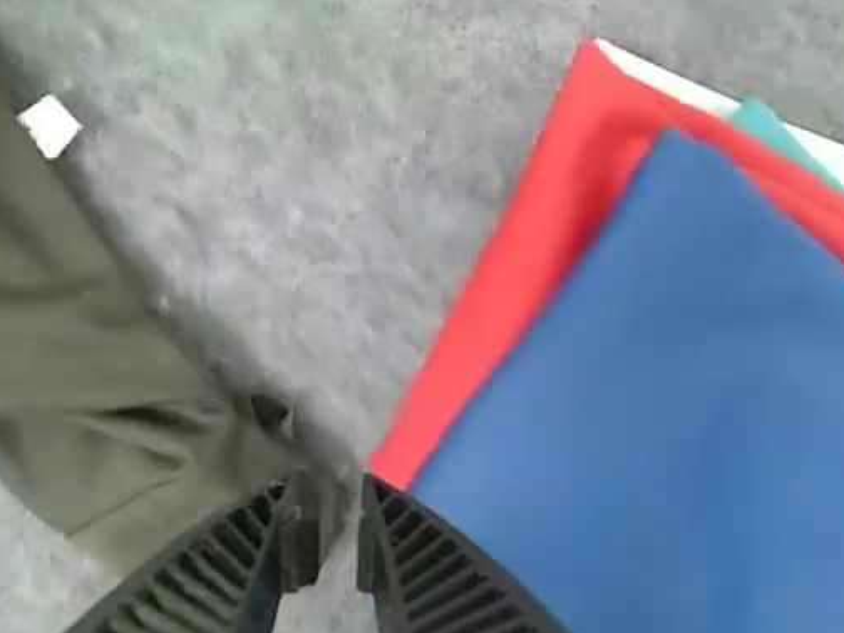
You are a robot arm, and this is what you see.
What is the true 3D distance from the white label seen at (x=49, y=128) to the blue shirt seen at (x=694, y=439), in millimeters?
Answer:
Roughly 215 millimeters.
